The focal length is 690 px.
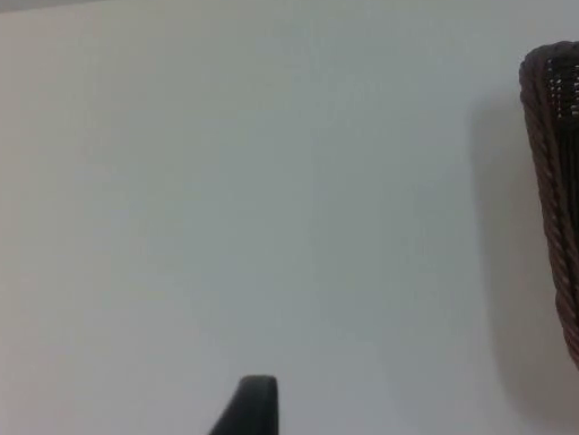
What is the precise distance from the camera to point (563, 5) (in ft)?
2.245

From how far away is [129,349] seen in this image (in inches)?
18.23

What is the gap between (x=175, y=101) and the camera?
63.0 cm

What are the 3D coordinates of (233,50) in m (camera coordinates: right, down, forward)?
(-0.054, -0.161, 0.676)

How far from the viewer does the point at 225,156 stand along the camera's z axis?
22.79 inches

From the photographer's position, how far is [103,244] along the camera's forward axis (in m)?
0.525

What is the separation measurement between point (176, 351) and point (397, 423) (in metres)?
0.150

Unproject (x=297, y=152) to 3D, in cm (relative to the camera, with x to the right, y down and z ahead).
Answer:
(0.7, -5.4, 57.6)

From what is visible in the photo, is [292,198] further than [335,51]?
No

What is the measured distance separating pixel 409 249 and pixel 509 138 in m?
0.144

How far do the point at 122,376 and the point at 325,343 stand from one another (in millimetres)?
133

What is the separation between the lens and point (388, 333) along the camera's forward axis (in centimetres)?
45.7

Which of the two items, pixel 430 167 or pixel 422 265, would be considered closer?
pixel 422 265

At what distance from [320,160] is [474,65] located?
0.182 m

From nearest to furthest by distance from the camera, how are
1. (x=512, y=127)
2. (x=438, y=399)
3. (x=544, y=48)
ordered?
(x=438, y=399)
(x=544, y=48)
(x=512, y=127)

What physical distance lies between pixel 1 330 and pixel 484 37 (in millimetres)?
488

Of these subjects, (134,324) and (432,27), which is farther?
(432,27)

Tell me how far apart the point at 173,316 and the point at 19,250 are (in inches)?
5.47

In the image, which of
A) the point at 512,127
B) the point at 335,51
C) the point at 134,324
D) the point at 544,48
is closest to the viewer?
the point at 134,324

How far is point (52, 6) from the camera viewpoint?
744 millimetres

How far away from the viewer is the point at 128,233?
0.530 meters

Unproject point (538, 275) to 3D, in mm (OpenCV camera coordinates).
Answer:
(172, 40, 479)

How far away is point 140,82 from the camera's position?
653mm
